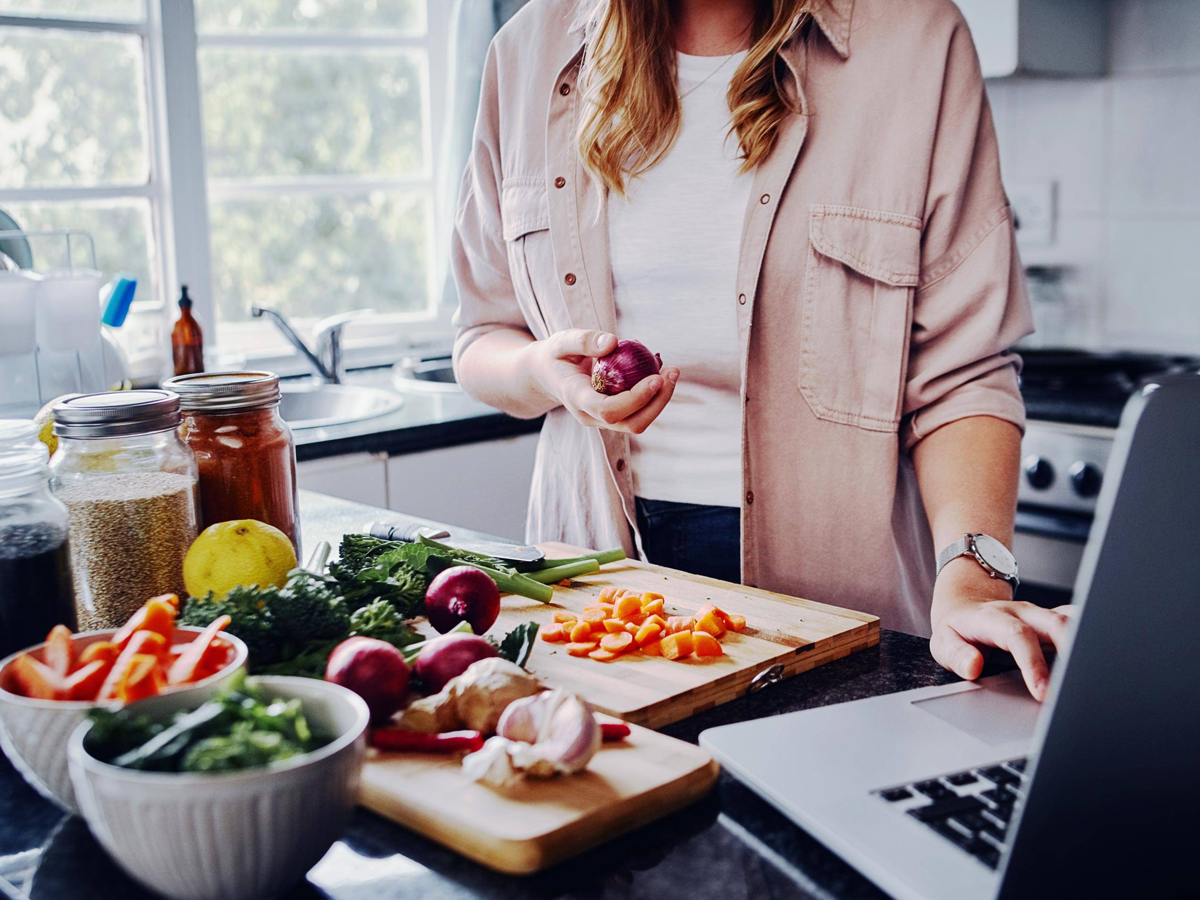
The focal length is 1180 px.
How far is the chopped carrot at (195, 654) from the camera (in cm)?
75.9
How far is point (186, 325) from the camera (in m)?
2.322
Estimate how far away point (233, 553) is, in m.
1.005
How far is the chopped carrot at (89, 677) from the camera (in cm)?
73.4
